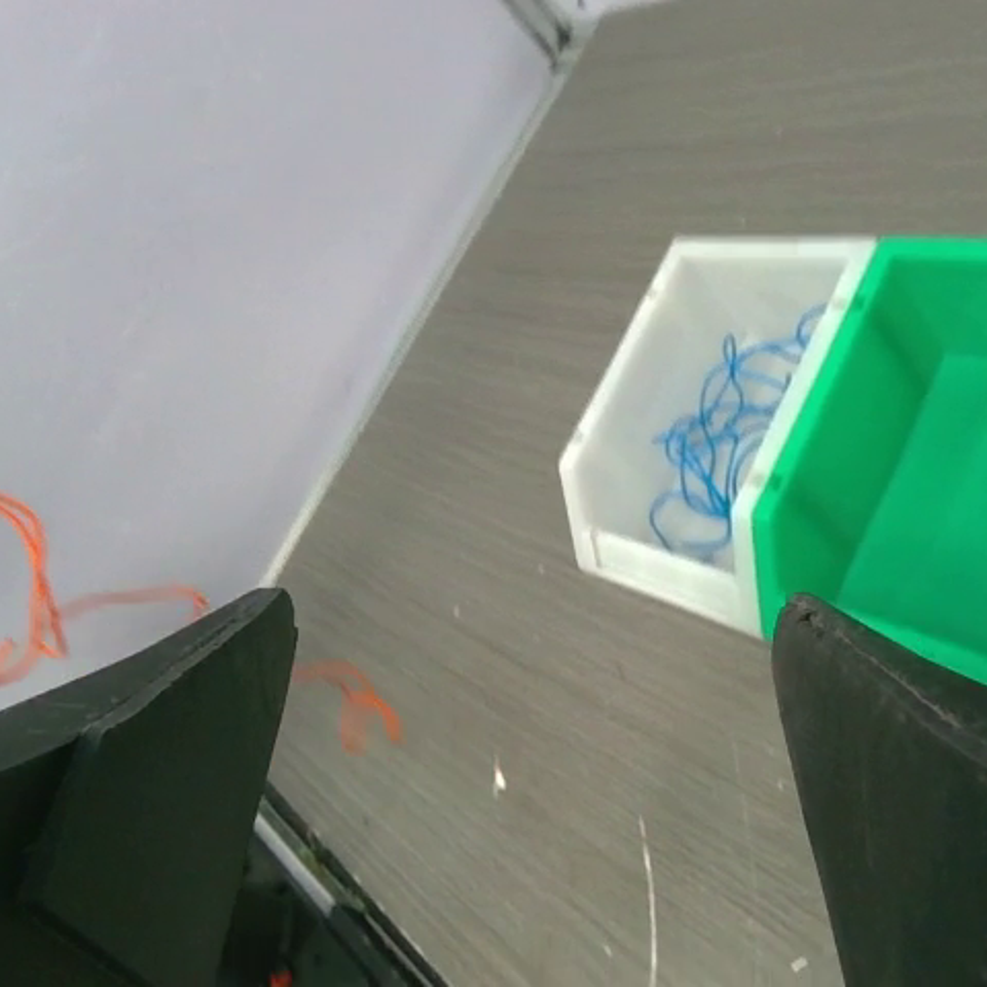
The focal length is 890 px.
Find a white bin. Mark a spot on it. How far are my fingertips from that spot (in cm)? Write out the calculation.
Where the fingertips would meet: at (526, 612), depth ≈ 14.9 cm
White bin: at (739, 282), depth ≈ 46.8 cm
Ahead = object depth - fingertip depth = 46.8 - 14.9 = 31.9 cm
Right of the fingertips ≈ 10.6 cm
Down from the fingertips ≈ -13.5 cm
Total distance = √(ahead² + right² + down²) = √(31.9² + 10.6² + (-13.5)²) = 36.2 cm
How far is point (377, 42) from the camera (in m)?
0.78
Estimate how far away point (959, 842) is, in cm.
8.4
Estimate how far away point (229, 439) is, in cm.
77.7
